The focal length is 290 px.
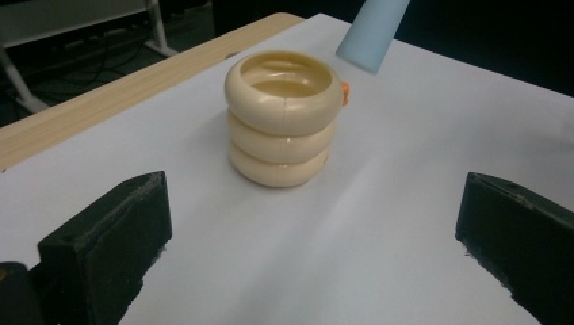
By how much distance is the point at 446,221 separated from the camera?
0.285 meters

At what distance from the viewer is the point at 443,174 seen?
0.332 meters

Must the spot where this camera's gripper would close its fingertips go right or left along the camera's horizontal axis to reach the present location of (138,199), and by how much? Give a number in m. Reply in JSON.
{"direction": "left", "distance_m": 0.044}

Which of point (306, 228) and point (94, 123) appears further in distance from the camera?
point (94, 123)

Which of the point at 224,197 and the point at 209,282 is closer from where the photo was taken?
the point at 209,282

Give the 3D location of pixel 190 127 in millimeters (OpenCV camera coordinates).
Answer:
(-112, -40, 338)

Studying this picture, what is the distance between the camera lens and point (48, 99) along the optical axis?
4.641ft

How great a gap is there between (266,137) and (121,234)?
7.28 inches

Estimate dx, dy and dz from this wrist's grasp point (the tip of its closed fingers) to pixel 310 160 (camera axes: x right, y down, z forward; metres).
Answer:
(0.012, -0.010, 0.161)

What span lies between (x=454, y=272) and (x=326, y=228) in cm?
11.3

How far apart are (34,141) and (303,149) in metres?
0.307

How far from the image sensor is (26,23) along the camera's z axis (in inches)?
49.27

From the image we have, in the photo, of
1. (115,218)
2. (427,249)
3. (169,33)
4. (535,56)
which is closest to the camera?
(115,218)

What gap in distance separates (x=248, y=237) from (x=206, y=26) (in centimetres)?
227.7

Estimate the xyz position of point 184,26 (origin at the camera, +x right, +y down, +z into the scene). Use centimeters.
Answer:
(-75.1, -100.1, 214.6)

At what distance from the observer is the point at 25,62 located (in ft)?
5.111

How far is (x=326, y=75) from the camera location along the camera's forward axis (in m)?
0.263

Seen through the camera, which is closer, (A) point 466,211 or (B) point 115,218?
(B) point 115,218

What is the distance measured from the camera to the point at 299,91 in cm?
30.4

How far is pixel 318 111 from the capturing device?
23.1 cm

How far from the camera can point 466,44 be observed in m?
0.592

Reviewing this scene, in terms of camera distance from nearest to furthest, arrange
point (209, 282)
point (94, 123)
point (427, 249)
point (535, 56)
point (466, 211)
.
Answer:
point (466, 211) < point (209, 282) < point (427, 249) < point (94, 123) < point (535, 56)

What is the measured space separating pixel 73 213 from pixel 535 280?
0.300 m

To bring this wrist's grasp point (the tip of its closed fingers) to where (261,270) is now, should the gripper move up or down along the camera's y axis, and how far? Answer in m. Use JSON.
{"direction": "down", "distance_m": 0.077}

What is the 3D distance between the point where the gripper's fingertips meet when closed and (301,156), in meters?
0.145

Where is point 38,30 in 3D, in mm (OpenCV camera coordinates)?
(-1106, -589, 1300)

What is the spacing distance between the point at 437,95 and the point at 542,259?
1.457ft
